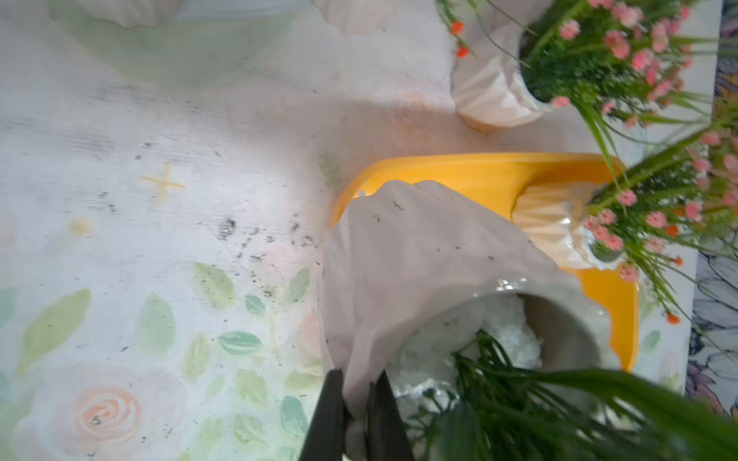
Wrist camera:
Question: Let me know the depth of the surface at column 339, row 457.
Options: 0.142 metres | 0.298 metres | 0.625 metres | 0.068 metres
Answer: 0.068 metres

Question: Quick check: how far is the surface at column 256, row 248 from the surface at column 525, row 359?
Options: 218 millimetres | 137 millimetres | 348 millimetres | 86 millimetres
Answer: 218 millimetres

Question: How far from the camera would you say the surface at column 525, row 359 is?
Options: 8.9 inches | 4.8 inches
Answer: 4.8 inches

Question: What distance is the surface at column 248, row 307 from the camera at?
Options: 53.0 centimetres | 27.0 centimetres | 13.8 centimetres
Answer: 27.0 centimetres

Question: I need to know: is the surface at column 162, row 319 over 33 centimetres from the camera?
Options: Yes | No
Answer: No

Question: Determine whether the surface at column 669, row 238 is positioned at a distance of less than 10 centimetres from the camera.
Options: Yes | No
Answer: No

